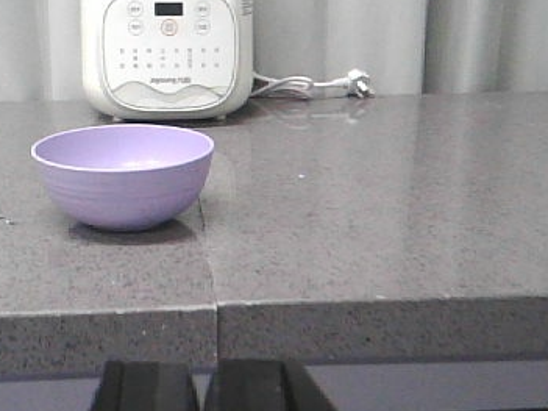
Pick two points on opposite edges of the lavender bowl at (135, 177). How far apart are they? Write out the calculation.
Real span ~ 11.6 cm
Edges: (41, 177), (206, 177)
Span in pixels = 206 - 41 = 165 px
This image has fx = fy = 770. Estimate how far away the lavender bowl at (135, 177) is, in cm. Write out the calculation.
Distance = focal length * real span / span in pixels = 770 * 11.6 / 165 = 54.1 cm
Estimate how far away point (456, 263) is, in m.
0.510
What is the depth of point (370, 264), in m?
0.508
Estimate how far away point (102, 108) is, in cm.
89.9
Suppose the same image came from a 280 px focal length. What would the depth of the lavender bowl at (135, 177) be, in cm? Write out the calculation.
Distance = focal length * real span / span in pixels = 280 * 11.6 / 165 = 19.7 cm
